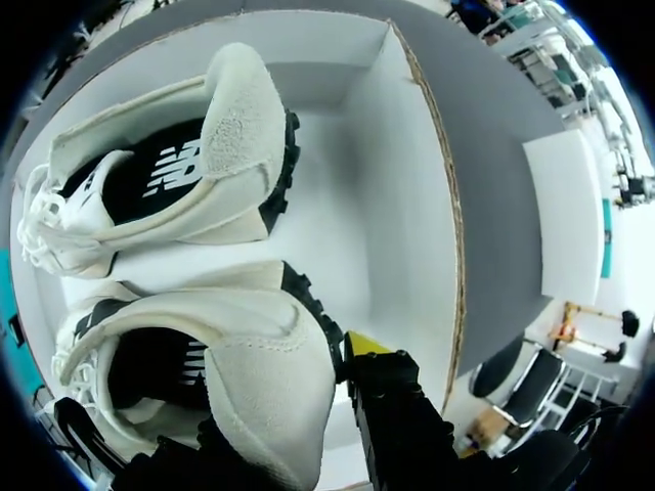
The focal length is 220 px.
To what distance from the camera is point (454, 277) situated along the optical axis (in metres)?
0.080

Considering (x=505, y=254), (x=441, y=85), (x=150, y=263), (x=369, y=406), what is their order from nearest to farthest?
(x=369, y=406) < (x=150, y=263) < (x=441, y=85) < (x=505, y=254)

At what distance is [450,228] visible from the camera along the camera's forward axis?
79 millimetres

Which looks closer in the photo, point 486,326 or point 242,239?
point 242,239

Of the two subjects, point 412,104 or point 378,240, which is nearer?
point 412,104

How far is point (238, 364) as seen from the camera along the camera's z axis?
63mm

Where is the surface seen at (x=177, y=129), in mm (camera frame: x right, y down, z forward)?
(-98, -79, 97)

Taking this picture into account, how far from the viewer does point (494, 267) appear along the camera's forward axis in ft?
0.725

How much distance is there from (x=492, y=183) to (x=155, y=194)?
34.8 cm

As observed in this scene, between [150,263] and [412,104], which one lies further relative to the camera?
[150,263]

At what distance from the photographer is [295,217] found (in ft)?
0.523

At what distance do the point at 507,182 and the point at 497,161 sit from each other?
0.114 feet

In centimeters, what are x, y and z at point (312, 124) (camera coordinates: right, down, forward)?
(-1.4, -10.6, 15.8)

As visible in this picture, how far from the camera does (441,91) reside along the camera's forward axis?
192mm

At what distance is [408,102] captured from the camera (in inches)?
3.12

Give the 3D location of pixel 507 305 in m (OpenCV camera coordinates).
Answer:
(0.268, 0.081, 0.237)

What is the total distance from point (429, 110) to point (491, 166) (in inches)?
9.15

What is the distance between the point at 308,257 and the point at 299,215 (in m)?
0.032

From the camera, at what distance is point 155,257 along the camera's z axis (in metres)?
0.134

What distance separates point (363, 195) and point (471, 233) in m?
0.142

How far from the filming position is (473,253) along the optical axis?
208 millimetres

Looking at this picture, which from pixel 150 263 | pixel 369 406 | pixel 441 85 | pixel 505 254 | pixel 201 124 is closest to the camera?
pixel 369 406

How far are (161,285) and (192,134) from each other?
120mm
